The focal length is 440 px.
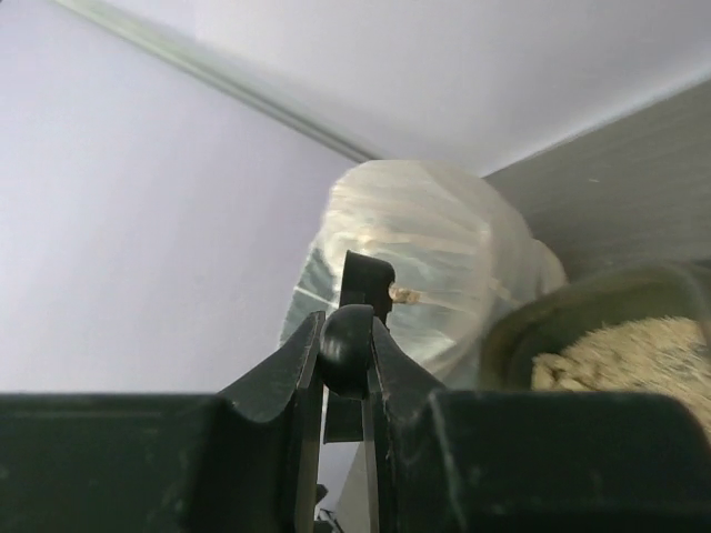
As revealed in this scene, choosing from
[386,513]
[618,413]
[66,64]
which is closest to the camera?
[618,413]

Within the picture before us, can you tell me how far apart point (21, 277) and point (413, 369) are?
2.894ft

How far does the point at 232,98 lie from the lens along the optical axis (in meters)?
0.890

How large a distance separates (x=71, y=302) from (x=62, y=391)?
0.515 ft

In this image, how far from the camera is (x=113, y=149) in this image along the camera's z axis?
813mm

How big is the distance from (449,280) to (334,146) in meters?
0.679

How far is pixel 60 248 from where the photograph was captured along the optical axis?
77.6 centimetres

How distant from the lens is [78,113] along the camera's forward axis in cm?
79.9

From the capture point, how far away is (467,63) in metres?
0.607

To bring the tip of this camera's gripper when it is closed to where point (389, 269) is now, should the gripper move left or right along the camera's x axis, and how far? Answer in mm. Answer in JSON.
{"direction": "right", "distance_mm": 23}

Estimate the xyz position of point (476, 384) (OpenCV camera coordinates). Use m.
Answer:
(0.131, 0.117, 0.451)

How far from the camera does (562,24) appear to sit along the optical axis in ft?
1.623

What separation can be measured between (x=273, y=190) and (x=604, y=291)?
696mm

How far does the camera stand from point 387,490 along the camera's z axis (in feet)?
0.216

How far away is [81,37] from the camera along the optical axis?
81.0 centimetres

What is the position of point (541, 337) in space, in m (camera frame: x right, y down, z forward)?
(0.203, 0.069, 0.458)

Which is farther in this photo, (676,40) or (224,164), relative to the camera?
(224,164)

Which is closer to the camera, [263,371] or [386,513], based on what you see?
[386,513]

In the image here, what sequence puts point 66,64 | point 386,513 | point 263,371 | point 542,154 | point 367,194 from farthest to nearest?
point 66,64 → point 542,154 → point 367,194 → point 263,371 → point 386,513

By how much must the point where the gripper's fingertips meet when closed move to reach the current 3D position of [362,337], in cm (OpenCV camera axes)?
(0.6, -0.1, -3.8)

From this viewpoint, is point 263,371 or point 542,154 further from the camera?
point 542,154

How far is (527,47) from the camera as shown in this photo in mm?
543

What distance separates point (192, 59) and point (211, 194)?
0.265 m

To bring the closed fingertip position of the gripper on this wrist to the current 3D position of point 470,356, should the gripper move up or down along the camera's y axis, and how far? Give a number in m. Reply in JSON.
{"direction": "down", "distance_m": 0.070}

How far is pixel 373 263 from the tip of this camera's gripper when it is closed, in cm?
8.3

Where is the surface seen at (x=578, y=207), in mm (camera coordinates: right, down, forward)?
(297, -84, 563)

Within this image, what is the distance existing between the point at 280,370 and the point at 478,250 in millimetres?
289
